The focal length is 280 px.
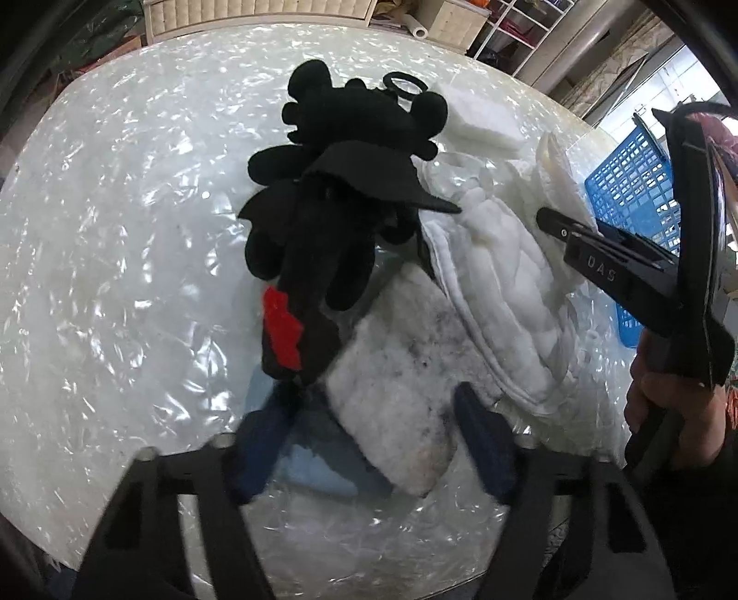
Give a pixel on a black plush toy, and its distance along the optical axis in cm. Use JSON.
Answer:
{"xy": [332, 203], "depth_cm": 10.2}

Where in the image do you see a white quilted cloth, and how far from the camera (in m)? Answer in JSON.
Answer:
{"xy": [498, 286], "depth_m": 0.141}

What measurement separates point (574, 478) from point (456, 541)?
0.118 metres

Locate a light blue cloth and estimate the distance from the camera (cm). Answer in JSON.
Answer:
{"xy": [318, 466], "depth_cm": 10.9}

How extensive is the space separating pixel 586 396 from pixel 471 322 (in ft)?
0.466

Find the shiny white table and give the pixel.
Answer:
(116, 277)

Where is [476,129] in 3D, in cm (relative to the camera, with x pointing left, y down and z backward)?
(-8.8, -15.1, -19.2)

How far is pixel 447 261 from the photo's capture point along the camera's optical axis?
0.153m

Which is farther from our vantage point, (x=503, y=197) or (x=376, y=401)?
(x=503, y=197)

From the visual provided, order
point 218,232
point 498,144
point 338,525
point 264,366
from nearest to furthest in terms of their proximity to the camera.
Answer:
point 264,366, point 338,525, point 218,232, point 498,144

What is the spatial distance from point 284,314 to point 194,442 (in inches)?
3.47

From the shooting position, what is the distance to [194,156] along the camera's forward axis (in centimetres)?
13.9

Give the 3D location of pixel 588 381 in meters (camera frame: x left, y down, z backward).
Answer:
(-0.183, 0.062, -0.181)

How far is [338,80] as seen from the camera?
192 mm

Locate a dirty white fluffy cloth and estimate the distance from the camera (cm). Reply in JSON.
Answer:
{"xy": [397, 397], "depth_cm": 10.7}

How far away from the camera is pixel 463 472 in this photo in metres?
0.137

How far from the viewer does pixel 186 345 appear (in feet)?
0.380

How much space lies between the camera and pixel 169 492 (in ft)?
0.179

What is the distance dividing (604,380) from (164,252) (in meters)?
0.349

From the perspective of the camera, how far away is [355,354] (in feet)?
0.330

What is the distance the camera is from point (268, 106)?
0.165 m

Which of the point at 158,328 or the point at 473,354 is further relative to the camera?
the point at 473,354
